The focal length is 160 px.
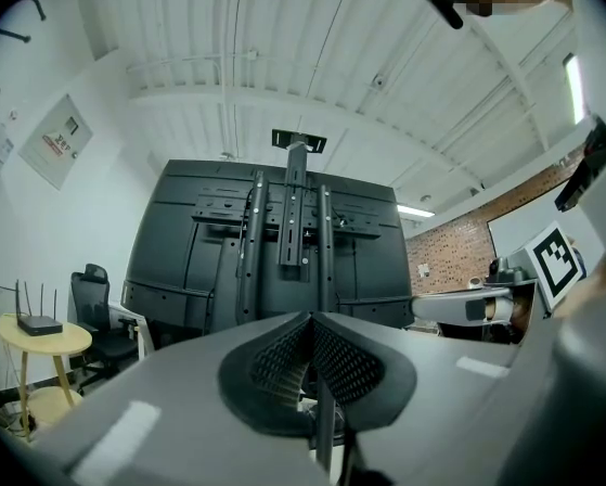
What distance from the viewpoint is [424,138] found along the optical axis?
1567 millimetres

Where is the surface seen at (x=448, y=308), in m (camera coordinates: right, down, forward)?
(0.132, 0.063, 0.115)

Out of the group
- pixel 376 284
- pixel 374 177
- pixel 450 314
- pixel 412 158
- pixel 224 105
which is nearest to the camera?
pixel 450 314

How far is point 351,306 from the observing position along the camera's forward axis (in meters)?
0.535

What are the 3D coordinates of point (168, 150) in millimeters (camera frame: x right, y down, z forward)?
(-2024, -1348, 1825)

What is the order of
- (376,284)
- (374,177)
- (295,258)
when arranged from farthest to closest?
1. (374,177)
2. (376,284)
3. (295,258)

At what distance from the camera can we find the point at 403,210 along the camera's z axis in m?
2.632

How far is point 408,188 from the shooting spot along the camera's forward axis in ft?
8.500

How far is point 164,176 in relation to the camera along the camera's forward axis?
58.1cm

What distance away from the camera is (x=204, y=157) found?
207.2cm

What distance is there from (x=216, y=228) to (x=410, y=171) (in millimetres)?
2853

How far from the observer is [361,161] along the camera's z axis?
212.9 cm

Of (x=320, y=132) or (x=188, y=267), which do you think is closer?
(x=188, y=267)

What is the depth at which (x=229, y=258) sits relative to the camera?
50.3 cm

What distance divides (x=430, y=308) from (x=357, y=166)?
2546mm

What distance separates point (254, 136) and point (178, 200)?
66.56 inches

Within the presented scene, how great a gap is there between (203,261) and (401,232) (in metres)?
0.836

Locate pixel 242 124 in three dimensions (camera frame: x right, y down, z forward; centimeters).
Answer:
(-72.9, -139.0, 159.2)

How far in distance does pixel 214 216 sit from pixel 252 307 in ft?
0.993

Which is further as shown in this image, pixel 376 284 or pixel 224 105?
pixel 224 105

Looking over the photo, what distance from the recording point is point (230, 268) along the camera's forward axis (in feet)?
1.623

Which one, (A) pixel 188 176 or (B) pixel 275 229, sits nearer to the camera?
(B) pixel 275 229

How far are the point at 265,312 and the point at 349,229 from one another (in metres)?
0.384
